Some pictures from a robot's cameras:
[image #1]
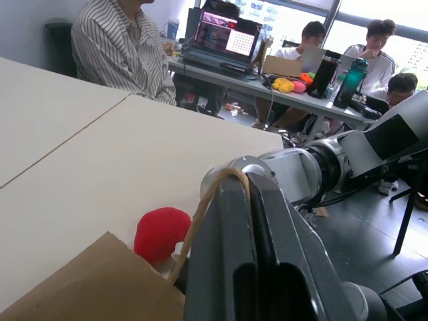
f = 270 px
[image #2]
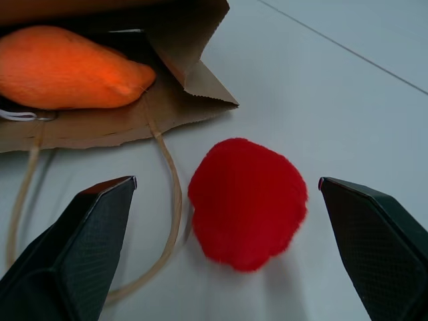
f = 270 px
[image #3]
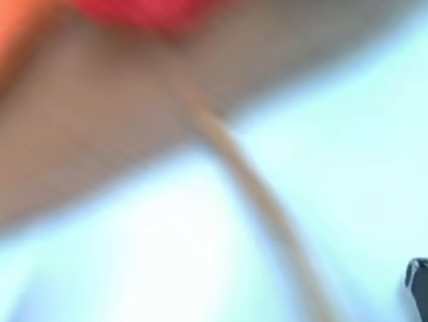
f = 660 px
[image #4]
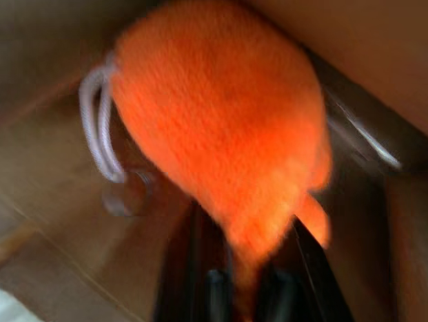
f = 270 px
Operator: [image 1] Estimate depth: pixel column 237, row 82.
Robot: 44.0 inches
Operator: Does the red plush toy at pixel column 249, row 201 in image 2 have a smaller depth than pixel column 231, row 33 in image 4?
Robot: no
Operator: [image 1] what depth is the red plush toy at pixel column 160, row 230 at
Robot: 11.1 inches
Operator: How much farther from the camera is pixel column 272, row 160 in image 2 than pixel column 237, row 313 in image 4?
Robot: 2.3 inches
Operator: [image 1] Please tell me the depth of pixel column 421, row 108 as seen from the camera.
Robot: 11.4 inches
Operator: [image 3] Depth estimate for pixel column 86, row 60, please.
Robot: 5.7 inches
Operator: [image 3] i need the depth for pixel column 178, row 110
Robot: 5.5 inches
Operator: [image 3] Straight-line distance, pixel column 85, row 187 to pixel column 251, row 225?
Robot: 1.5 inches
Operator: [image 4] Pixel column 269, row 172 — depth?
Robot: 2.5 inches
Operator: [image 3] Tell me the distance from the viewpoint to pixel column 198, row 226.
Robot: 5.0 inches
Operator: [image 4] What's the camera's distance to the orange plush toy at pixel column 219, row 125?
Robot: 2.6 inches
